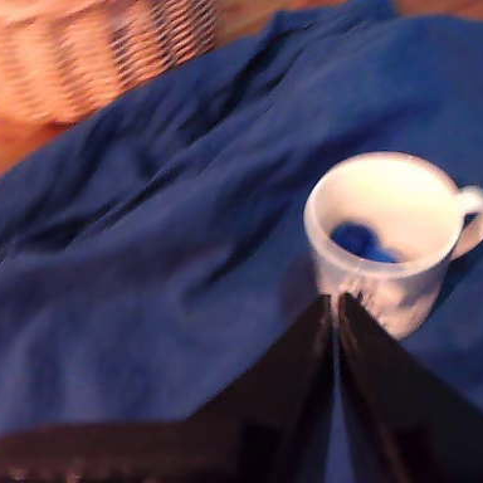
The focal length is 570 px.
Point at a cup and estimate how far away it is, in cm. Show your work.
Location: (391, 193)
Edge pixels: (318, 181), (444, 273)
Size in the image = √((444 − 318)² + (273 − 181)²) = 156 px
True size ≈ 8.5 cm
Depth = focal length × true size ÷ size in the image = 570 × 8.5 ÷ 156 = 31.1 cm
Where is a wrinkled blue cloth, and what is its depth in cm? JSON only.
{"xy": [121, 274], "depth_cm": 33.8}
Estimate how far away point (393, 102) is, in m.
0.425
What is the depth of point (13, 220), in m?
0.361
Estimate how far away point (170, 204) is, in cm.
34.2
